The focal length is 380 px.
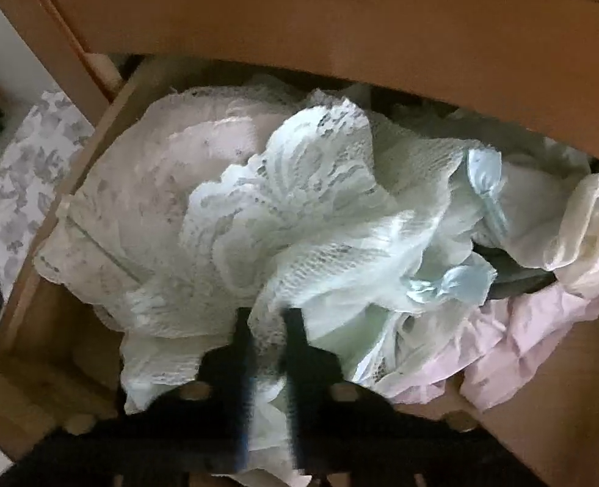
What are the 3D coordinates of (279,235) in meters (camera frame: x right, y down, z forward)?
(-0.007, -0.003, 0.133)

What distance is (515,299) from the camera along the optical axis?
15.4 cm

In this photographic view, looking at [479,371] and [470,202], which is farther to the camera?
[479,371]

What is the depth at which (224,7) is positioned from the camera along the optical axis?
0.117 metres

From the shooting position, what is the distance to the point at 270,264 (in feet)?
0.408

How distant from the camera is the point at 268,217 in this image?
13.2cm

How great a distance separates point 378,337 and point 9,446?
15.6 cm

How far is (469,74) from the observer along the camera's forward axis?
0.110 meters

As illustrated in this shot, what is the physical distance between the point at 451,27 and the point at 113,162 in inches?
5.69

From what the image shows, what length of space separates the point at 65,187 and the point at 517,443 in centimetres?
29.0

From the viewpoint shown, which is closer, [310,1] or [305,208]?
[310,1]

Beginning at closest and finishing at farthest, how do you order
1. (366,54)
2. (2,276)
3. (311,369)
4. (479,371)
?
(311,369), (366,54), (479,371), (2,276)

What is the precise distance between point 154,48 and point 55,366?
189 millimetres

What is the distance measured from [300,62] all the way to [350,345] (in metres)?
0.114

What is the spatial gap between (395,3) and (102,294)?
0.535ft

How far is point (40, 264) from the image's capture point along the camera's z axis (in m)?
0.152

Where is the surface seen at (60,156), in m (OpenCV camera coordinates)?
(-0.372, -0.133, 0.488)

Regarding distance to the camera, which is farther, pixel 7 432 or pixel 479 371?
pixel 479 371

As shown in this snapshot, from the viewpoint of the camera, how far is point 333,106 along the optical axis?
0.459 ft

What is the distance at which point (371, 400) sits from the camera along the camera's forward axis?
78 millimetres

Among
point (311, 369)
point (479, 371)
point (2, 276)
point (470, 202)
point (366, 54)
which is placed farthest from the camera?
point (2, 276)

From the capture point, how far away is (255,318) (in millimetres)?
113

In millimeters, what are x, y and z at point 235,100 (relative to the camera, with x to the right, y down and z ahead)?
(-26, -58, 144)
